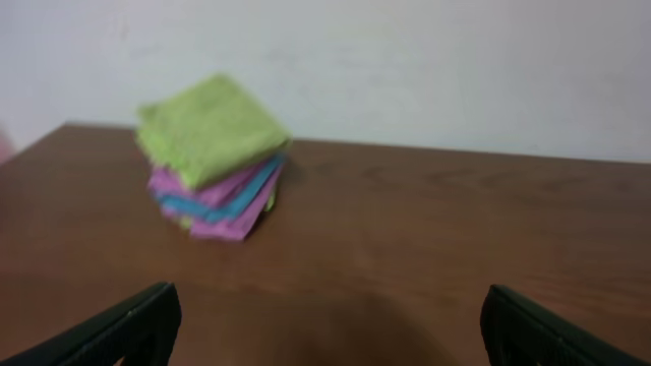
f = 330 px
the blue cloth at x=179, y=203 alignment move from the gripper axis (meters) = left: 0.179 and down: 0.124
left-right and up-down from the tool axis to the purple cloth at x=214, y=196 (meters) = left: 0.130 and down: 0.106
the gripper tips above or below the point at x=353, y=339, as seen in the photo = above
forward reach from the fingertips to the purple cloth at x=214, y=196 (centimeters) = 26.0
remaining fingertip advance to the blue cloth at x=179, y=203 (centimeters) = 27.4
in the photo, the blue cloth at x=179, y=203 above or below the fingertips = above
